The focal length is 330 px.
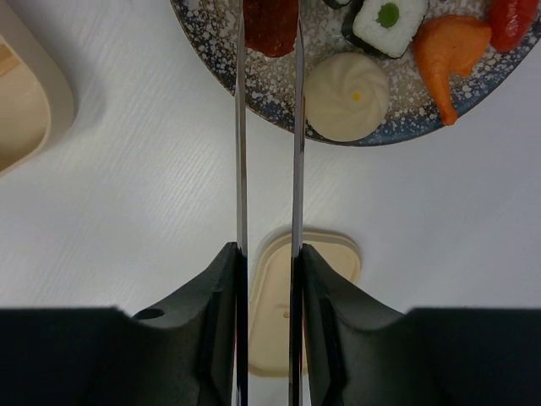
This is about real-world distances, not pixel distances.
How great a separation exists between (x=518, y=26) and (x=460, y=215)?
0.161m

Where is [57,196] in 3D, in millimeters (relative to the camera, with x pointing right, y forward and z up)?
(-174, 264, 8)

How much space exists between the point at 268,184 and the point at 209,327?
8.50 inches

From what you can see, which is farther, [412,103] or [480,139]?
[480,139]

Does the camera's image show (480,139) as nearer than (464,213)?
Yes

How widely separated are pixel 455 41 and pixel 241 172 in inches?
6.91

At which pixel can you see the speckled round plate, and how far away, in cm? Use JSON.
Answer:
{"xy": [262, 93], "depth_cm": 23.3}

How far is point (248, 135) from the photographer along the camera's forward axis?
0.259 m

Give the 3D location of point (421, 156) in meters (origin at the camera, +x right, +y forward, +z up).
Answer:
(0.127, 0.284, 0.043)

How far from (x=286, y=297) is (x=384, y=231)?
0.371 feet

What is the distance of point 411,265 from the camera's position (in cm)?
33.5

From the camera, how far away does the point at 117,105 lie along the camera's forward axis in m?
0.239

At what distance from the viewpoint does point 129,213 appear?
277 mm

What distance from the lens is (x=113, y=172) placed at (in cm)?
26.0

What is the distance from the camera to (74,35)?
0.715 ft

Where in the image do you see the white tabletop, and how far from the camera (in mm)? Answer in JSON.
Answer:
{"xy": [127, 186], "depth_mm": 267}

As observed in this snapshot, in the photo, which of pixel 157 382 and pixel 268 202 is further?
pixel 268 202

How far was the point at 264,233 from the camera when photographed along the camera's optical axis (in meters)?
0.299

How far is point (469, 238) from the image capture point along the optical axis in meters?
0.328

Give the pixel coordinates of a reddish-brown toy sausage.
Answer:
(270, 25)
